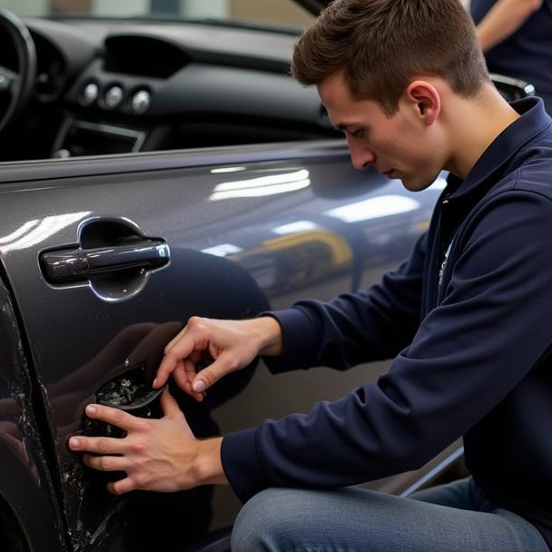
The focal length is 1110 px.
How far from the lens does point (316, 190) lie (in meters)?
2.00

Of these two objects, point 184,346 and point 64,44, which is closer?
point 184,346

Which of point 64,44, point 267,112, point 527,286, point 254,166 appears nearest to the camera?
point 527,286

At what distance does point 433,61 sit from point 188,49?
1.45m

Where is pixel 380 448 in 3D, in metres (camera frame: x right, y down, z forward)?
(0.13, 0.22, 1.42)

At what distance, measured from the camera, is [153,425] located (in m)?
1.49

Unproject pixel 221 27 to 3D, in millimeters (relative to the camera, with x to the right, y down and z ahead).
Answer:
(-150, -677, 2982)

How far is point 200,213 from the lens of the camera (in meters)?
1.71

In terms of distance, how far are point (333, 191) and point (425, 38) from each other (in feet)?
1.92

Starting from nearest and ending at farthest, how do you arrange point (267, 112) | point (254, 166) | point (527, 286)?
point (527, 286) → point (254, 166) → point (267, 112)

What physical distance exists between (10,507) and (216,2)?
9.66m

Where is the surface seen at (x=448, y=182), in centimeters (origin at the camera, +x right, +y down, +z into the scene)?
(26, -14, 169)

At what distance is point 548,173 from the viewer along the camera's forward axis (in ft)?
4.74

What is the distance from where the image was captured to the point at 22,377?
1.38 m

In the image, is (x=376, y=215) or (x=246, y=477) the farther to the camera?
(x=376, y=215)

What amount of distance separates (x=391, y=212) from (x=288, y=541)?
0.87 metres

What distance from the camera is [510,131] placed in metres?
1.54

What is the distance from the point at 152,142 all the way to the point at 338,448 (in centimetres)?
143

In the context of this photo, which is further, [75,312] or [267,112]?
[267,112]

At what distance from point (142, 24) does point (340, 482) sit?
80.2 inches

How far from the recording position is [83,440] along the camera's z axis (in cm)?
144

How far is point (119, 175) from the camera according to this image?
1649mm

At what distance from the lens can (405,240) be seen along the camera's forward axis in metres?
2.19
